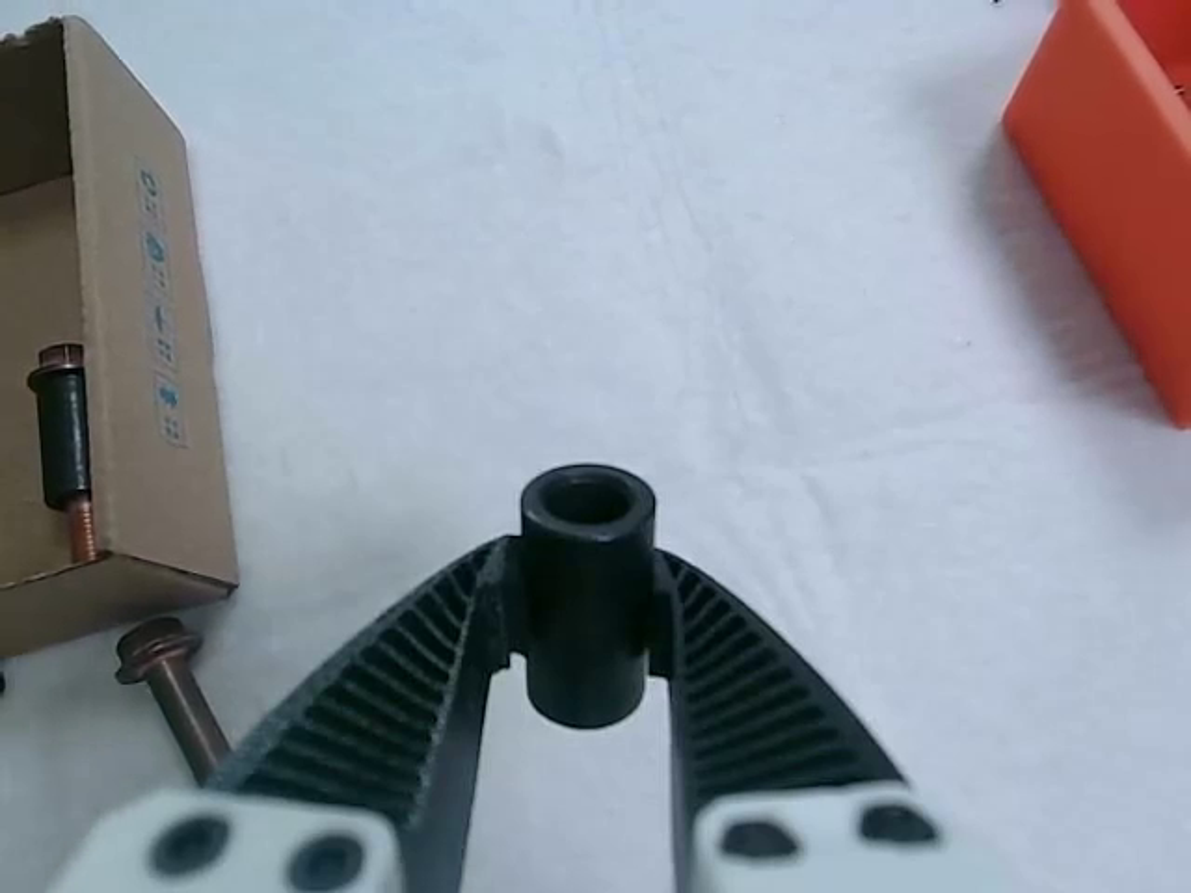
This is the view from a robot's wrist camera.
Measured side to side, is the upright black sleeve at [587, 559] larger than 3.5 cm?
Nope.
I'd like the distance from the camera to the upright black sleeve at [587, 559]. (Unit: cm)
12.2 cm.
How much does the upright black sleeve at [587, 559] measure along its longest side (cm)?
4.3 cm.
